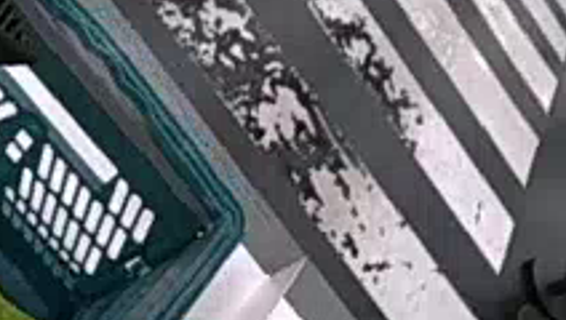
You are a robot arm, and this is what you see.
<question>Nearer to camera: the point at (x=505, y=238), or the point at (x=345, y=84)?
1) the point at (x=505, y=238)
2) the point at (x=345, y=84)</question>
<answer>2)</answer>
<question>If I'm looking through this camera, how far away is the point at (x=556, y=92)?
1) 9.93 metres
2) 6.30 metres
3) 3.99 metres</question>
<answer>3)</answer>
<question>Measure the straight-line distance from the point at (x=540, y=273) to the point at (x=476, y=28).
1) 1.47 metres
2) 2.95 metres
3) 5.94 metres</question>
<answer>1)</answer>
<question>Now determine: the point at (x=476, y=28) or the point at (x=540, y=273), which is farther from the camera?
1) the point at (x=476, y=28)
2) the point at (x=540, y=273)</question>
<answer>1)</answer>
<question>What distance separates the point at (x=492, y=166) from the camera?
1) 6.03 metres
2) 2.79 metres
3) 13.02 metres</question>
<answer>2)</answer>
